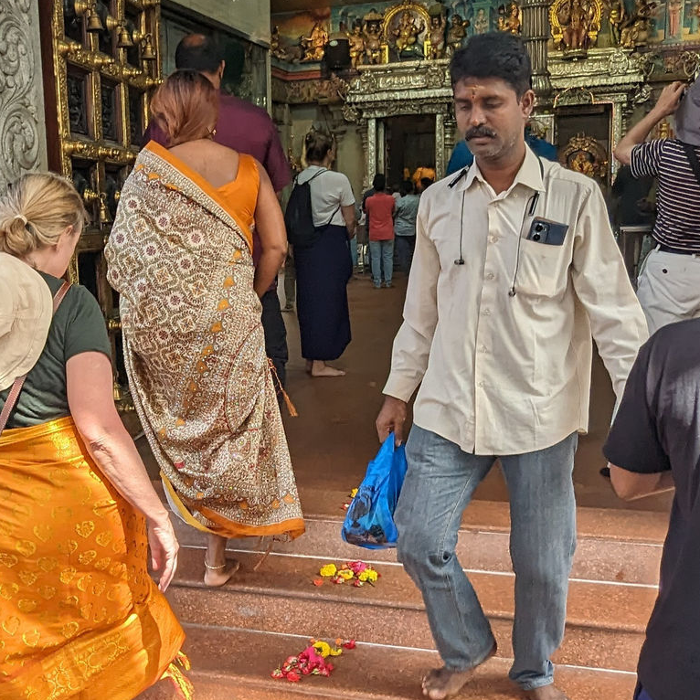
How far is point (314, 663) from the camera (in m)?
2.662
